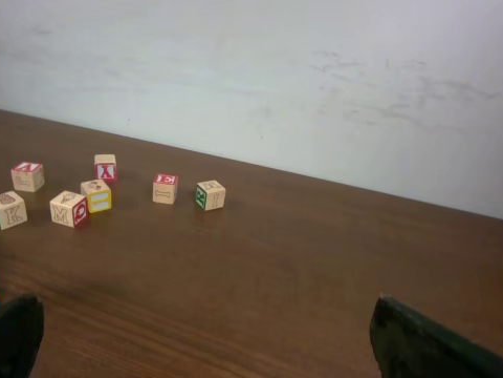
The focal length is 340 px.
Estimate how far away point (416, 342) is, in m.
0.07
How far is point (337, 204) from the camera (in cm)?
54.1
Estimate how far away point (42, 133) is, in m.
0.66
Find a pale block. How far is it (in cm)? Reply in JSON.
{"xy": [6, 209], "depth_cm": 38.3}
